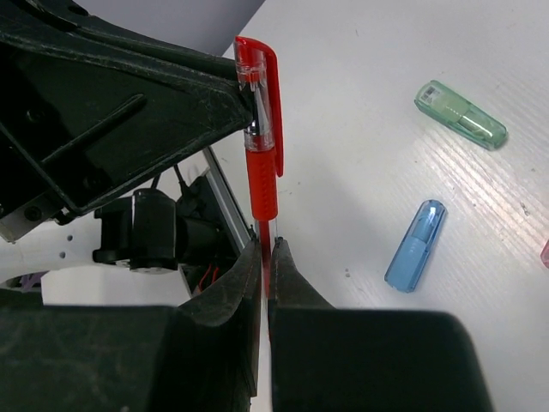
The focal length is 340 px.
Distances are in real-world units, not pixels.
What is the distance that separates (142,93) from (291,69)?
0.353m

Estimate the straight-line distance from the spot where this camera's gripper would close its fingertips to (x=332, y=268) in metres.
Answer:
0.214

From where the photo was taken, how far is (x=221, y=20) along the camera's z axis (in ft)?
1.763

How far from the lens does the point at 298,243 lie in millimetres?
380

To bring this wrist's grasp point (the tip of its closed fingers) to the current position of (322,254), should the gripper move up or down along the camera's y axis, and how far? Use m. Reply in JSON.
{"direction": "down", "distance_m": 0.035}

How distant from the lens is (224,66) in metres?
0.110

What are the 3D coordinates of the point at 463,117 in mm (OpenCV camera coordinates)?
(154, -73, 284)

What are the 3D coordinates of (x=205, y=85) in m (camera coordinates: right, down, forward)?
(-0.023, -0.036, 0.103)

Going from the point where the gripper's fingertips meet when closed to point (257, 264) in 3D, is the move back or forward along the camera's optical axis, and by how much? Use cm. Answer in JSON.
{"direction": "back", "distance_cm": 3.8}

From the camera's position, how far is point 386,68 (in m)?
0.348

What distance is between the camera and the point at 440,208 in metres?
0.288

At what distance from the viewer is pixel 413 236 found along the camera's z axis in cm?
29.4

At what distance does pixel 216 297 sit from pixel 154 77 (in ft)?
0.231

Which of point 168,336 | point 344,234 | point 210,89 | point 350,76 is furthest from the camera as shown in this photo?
point 350,76

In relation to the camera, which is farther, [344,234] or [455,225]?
[344,234]

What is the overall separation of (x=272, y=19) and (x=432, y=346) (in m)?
0.515

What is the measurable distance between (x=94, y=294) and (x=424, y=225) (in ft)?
2.046

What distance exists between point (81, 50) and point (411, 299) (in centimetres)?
29.4

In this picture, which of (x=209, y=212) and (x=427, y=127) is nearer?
(x=427, y=127)

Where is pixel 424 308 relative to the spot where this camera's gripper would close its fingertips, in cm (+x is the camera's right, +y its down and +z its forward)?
(12.9, 7.2, 14.0)

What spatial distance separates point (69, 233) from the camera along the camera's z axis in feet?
1.134

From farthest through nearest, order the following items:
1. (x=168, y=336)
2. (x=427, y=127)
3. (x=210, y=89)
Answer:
(x=427, y=127), (x=210, y=89), (x=168, y=336)

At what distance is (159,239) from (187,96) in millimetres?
268

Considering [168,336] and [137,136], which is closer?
[168,336]

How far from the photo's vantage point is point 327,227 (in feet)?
1.184

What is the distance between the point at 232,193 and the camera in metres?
0.458

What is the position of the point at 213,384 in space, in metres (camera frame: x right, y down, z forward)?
(-0.011, 0.028, 0.052)
